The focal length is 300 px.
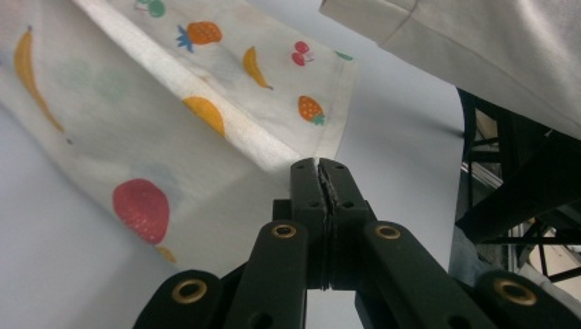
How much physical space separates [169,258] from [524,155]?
0.940 metres

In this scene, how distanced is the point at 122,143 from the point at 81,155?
0.83 inches

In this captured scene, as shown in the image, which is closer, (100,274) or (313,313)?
(100,274)

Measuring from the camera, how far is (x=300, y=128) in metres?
0.231

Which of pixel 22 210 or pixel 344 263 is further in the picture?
pixel 22 210

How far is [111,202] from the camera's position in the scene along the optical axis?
0.501 ft

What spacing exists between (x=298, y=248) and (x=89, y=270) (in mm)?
128

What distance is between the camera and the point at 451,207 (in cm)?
25.5

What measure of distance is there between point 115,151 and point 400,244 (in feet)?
0.510

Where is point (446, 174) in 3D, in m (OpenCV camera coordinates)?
(0.143, 0.009, 0.272)

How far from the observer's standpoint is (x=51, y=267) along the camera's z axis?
136 mm

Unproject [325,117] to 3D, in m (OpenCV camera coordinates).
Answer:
(0.029, -0.039, 0.247)

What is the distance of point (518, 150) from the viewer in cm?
79.2

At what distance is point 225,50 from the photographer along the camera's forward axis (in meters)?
0.243

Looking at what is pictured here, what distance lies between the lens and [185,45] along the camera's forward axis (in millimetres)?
229

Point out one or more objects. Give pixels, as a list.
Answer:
- cloth (171, 103)

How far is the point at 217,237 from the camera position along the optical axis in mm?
156

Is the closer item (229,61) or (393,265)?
(393,265)
